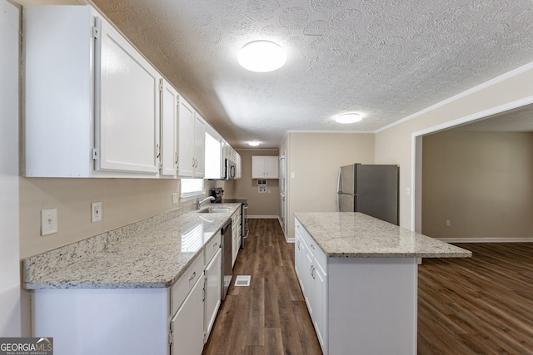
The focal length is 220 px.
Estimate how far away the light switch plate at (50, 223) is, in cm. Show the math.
Endpoints: (48, 209), (48, 234)
True size: about 12.8 cm
Size in the image = 234 - 209 = 25 px
Distance from the camera = focal length * true size / size in the image = 220 * 12.8 / 25 = 112.6 cm
